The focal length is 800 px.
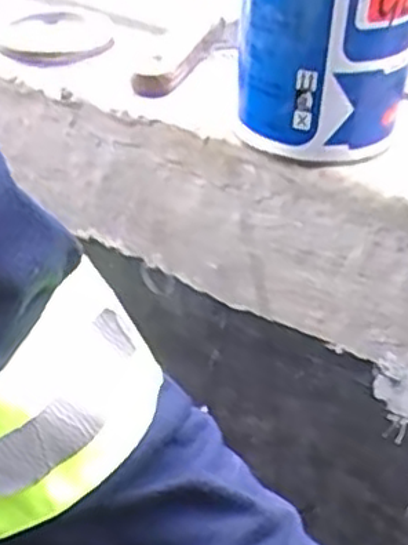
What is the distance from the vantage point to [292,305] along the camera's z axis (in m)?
0.542

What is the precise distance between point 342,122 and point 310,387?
0.612 ft

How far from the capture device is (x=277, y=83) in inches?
18.66

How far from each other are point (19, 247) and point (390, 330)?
0.329 m

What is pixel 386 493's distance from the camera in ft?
1.861

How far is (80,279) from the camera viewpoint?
26.5 centimetres

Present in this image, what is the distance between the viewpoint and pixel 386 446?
550mm

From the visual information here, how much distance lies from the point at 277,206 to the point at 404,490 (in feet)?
0.735

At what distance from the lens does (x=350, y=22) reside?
448 mm

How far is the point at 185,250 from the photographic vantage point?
573 millimetres

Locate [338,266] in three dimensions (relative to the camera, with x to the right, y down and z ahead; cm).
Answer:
(8.4, -0.3, 50.4)

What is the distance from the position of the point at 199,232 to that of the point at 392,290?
0.142 meters

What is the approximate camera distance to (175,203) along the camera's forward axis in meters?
0.559

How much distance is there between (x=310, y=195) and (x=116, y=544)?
0.286 meters

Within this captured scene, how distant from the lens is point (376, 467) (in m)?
0.563

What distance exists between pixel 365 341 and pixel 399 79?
6.22 inches

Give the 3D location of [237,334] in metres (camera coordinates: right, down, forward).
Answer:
(0.025, 0.045, 0.581)

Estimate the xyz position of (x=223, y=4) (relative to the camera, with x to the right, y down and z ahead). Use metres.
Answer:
(0.016, -0.206, 0.670)
